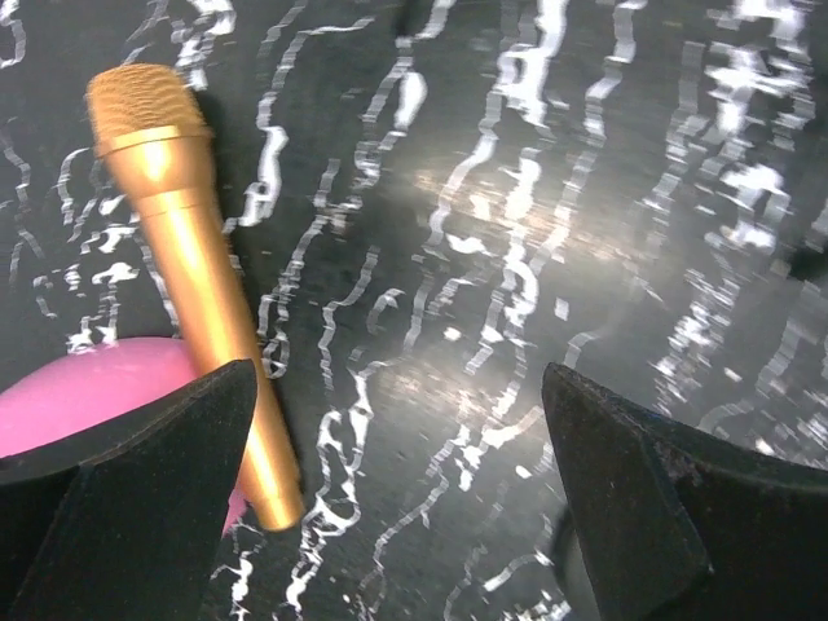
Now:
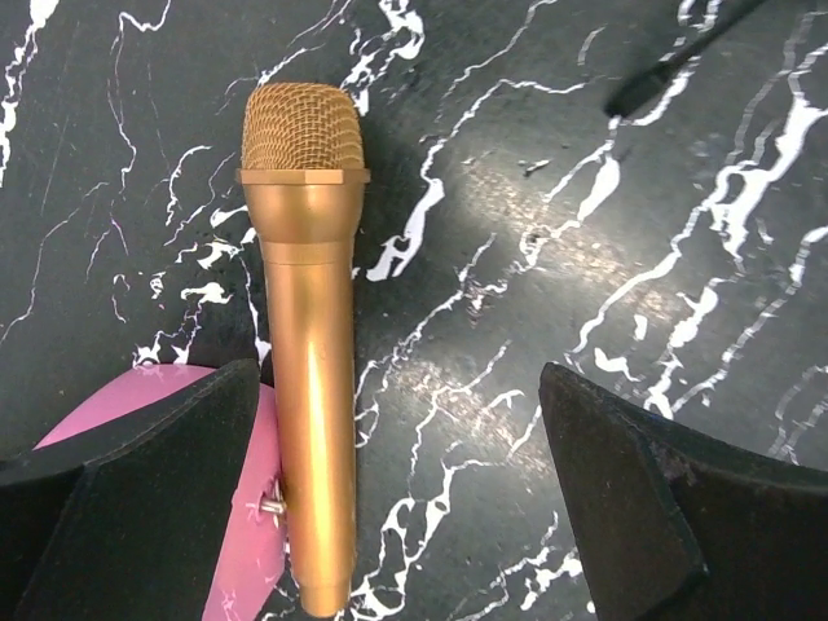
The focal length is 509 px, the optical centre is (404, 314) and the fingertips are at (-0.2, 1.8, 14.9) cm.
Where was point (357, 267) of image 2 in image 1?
[230, 218]
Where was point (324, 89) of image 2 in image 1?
[144, 66]
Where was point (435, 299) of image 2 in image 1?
[301, 228]
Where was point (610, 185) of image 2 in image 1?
[418, 95]
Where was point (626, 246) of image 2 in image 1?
[445, 140]
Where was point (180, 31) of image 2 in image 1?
[37, 59]
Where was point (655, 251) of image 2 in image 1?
[469, 138]
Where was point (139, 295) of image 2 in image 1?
[59, 290]
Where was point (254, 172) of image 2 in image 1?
[107, 143]
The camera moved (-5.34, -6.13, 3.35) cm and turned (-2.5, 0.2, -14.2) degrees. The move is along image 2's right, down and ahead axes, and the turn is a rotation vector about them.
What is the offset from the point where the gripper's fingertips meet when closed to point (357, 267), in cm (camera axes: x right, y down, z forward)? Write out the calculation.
Match in image 1: (230, 218)
Lens distortion: small
Corrected for the turn = (230, 218) rotated by (2.5, -0.2, 14.2) degrees = (258, 154)
Shift in y = 154 - 267 = -113 px
Pixels from centre = 154 - 314 = -160 px
Depth = (focal length × move down - pixels from centre × move ahead) / shift = (509 × (-6.13) - (-160) × 3.35) / (-113) = (-3120.17 - (-536)) / (-113) = -2584.17 / (-113) = 22.9 cm
Right of the camera = (x - centre x) × depth / focal length = (357 - 404) × 22.9 / 509 = -2.1 cm
Down from the camera = (y - centre y) × depth / focal length = (267 - 314) × 22.9 / 509 = -2.1 cm
From the fingertips = (right, down, depth) - fingertips = (-2.1, -2.1, 22.9) - (-0.2, 1.8, 14.9) = (-1.9, -3.9, 8.0) cm
Between the fingers? no
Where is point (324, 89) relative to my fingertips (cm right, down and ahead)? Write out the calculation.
Match in image 1: (144, 66)
Lens distortion: small
Corrected for the turn = (144, 66) rotated by (2.5, -0.2, 14.2) degrees = (209, -21)
Shift in x = 209 - 324 = -115 px
Pixels from centre = 209 - 404 = -195 px
Depth = (focal length × move right - pixels from centre × move ahead) / shift = (509 × (-5.34) - (-195) × 3.35) / (-115) = (-2718.06 - (-653.25)) / (-115) = -2064.81 / (-115) = 18.0 cm
Right of the camera = (x - centre x) × depth / focal length = (324 - 404) × 18.0 / 509 = -2.8 cm
Down from the camera = (y - centre y) × depth / focal length = (89 - 314) × 18.0 / 509 = -8.0 cm
From the fingertips = (right, down, depth) - fingertips = (-2.8, -8.0, 18.0) - (-0.2, 1.8, 14.9) = (-2.6, -9.8, 3.1) cm
Between the fingers? no
